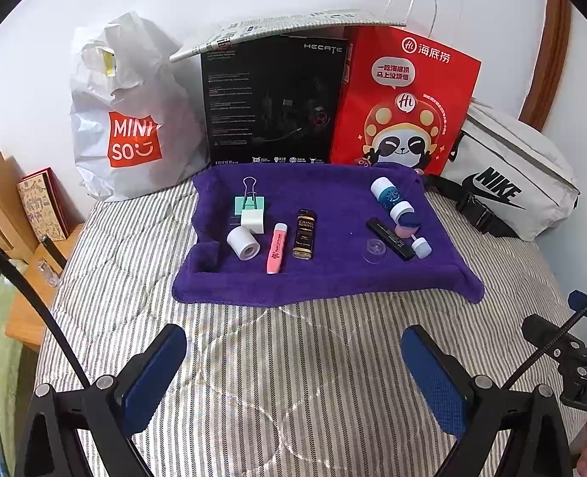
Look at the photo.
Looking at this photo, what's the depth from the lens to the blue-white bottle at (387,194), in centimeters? 37.0cm
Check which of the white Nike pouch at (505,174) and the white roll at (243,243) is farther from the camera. The white Nike pouch
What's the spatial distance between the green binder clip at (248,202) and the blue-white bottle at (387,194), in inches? 8.1in
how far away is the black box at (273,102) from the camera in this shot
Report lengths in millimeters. 357mm
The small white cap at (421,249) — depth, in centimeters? 31.9cm
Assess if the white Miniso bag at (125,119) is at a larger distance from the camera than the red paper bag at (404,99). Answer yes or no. No
